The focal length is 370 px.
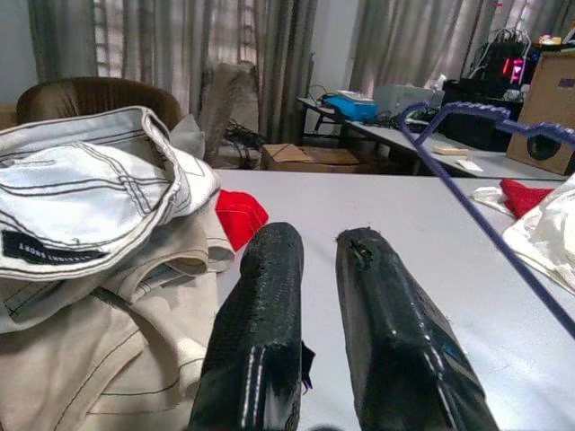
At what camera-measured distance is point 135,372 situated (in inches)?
9.23

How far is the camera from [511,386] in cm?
29.2

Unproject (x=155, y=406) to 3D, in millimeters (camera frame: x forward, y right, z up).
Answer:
(222, -82, -116)

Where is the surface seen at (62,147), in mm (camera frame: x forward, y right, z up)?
(294, -184, 57)

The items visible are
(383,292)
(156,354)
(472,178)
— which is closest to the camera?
(383,292)

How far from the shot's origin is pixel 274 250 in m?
0.08

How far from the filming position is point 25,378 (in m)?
0.21

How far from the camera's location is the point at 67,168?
0.26 m

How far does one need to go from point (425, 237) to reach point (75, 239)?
456 mm

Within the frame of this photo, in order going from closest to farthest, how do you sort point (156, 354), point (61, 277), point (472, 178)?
point (61, 277)
point (156, 354)
point (472, 178)

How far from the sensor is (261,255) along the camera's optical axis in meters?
0.08

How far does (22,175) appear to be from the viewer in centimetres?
23.5

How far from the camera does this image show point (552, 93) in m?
1.03

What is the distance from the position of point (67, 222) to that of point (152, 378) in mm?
113

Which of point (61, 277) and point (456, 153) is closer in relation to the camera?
point (61, 277)

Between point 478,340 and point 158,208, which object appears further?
point 478,340

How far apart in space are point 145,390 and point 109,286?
0.267 feet

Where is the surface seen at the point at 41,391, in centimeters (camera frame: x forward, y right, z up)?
(20.7, -14.1, -9.9)

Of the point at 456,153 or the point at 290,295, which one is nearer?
the point at 290,295

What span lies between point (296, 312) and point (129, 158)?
29.6 cm

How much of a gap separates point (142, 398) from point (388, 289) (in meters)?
0.21

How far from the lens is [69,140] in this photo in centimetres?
37.9

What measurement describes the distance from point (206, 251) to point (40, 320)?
0.13m
